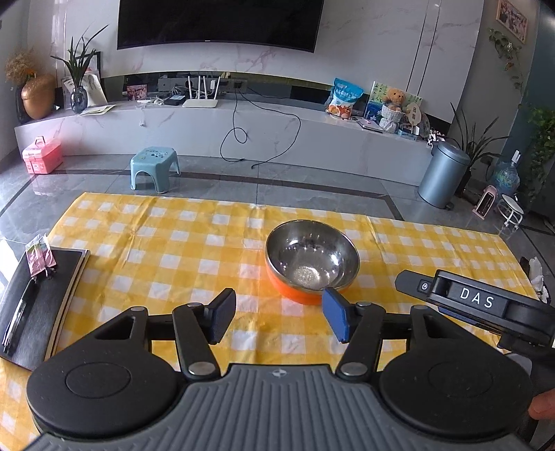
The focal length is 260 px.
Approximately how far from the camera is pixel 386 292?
37.9cm

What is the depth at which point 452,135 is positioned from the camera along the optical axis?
5.018 ft

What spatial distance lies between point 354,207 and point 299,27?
102.7 centimetres

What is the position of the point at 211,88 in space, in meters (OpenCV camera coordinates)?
(-0.392, -0.841, 1.328)

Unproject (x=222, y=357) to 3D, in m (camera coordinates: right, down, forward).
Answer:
(-0.065, 0.146, 0.271)

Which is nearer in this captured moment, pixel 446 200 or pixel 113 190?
pixel 113 190

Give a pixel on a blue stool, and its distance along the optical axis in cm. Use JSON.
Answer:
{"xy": [154, 168], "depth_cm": 104.3}

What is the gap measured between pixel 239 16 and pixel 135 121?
828 millimetres

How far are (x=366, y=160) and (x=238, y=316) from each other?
140.6cm

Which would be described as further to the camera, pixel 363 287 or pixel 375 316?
pixel 363 287

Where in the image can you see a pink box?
[41, 154]

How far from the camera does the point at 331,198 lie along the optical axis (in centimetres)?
130.0

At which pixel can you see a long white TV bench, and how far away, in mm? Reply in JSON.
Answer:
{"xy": [242, 132], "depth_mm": 1340}

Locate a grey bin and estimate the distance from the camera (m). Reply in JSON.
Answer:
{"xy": [443, 177], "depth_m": 1.315}

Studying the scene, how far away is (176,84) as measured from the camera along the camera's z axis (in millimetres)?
1335

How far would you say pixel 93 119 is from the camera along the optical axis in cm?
117.5

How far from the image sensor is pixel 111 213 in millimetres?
418

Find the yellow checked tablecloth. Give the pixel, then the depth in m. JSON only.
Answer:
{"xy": [173, 256], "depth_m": 0.370}

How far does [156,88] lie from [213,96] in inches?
16.56

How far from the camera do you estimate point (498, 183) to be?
5.310 feet

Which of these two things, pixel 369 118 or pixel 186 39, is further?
pixel 369 118

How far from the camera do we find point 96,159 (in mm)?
1296

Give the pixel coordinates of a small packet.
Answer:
(39,258)
